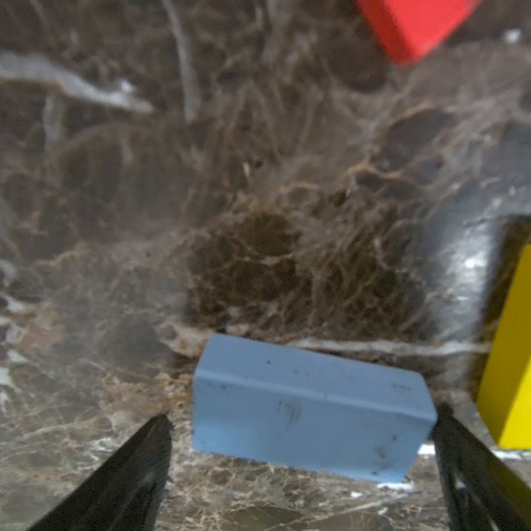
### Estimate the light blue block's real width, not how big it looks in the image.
The width across the light blue block works out to 0.03 metres.

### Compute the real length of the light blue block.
The estimated length of the light blue block is 0.06 metres.

